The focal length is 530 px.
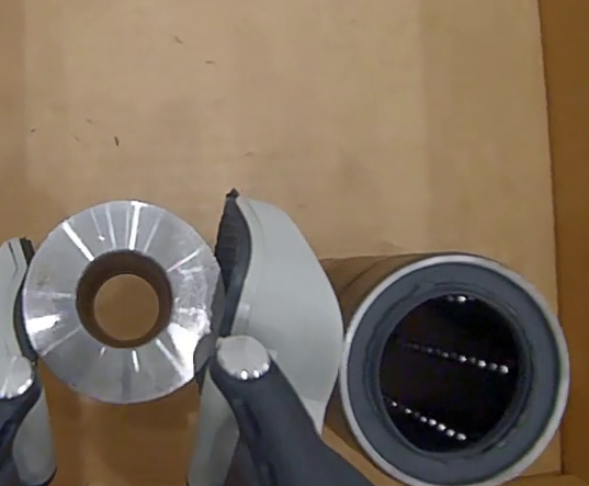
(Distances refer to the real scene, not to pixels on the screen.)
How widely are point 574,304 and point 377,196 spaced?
2.94 inches

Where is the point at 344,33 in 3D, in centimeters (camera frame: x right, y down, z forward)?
(1.6, -7.2, 18.9)

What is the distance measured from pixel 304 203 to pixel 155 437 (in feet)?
0.306

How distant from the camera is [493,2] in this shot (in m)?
0.203

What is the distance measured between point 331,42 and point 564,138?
8.5 cm

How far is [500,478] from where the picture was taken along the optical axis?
0.123 meters

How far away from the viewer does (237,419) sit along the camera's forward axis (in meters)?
0.086

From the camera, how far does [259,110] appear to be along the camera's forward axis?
18.1 cm

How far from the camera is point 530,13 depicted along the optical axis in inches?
8.13

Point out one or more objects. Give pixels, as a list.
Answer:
- silver bushing (122, 313)
- linear bearing (451, 388)

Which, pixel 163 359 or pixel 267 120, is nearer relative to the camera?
pixel 163 359

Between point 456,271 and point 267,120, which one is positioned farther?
point 267,120

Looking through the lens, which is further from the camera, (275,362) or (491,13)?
(491,13)

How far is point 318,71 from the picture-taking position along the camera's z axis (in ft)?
0.612

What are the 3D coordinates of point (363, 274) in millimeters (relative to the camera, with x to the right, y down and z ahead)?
(15, 7, 128)

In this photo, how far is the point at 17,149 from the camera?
0.522 ft

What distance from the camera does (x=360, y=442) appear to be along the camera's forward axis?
114 mm

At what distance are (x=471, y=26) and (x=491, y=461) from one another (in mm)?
145
